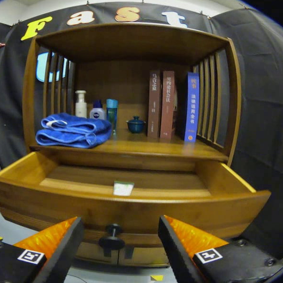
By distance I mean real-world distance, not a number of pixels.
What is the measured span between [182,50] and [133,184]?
53.2cm

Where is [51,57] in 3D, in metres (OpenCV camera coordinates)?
(-0.288, -0.342, 0.389)

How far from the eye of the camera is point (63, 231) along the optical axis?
0.092 meters

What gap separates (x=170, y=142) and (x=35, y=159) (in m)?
0.400

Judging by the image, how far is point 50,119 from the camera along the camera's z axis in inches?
15.01

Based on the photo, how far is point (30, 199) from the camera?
17.5cm

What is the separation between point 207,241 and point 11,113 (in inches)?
55.68

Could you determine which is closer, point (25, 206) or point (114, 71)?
point (25, 206)

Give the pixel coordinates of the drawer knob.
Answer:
[111,237]

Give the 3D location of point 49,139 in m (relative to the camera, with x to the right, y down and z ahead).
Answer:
(-0.239, -0.010, 0.358)

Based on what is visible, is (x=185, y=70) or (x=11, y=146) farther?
(x=11, y=146)

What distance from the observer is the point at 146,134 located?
58.7cm

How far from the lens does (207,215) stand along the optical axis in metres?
0.186

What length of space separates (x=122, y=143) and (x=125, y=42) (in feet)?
1.254

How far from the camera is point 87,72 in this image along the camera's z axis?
0.637m

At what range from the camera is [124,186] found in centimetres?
38.8

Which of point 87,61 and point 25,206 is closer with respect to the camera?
point 25,206

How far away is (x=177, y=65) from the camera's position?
627mm
